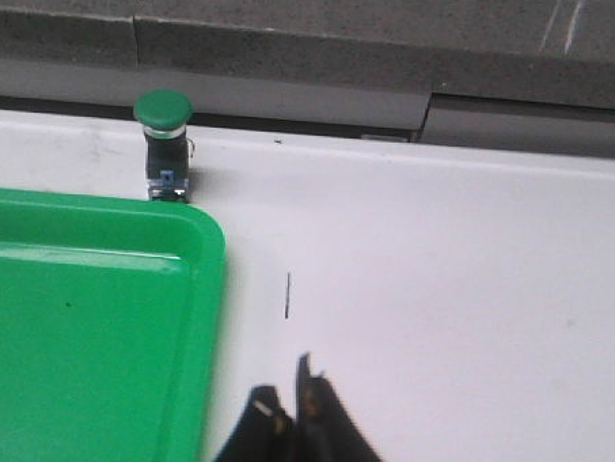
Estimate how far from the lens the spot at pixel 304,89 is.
534 mm
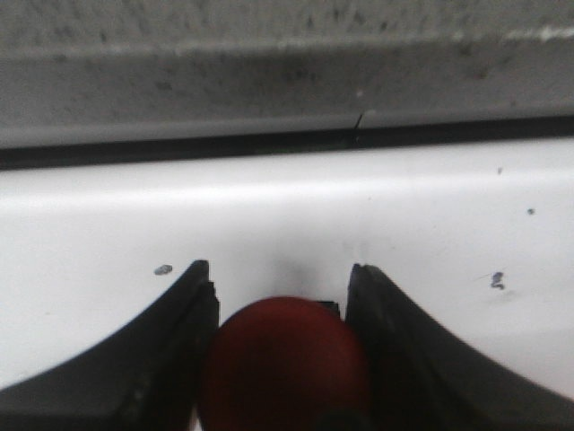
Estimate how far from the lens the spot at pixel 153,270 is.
197 mm
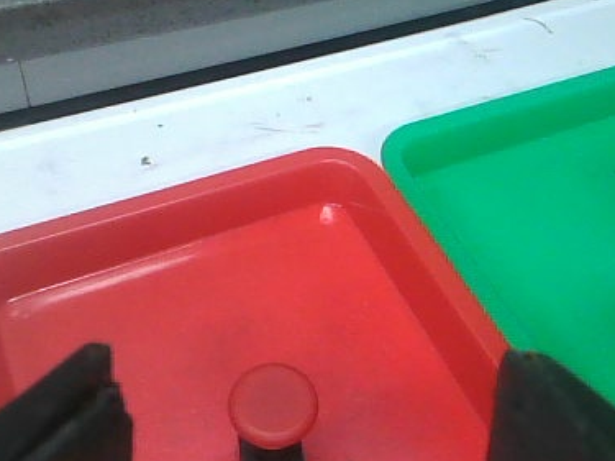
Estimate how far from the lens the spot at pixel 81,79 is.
556 mm
